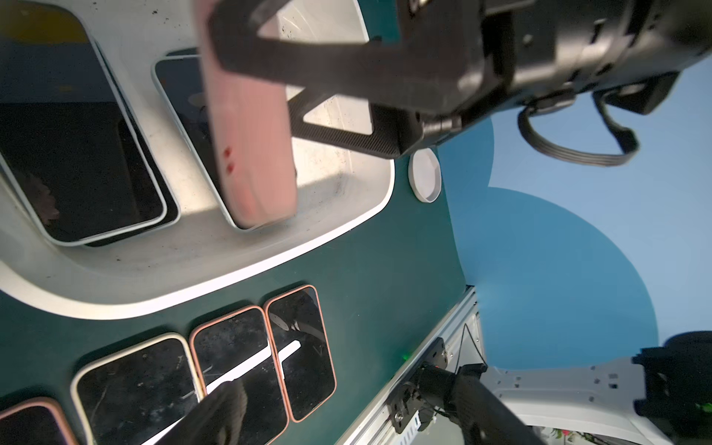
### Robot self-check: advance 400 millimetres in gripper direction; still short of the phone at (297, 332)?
no

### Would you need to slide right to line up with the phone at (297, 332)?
no

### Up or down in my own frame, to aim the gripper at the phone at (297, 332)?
down

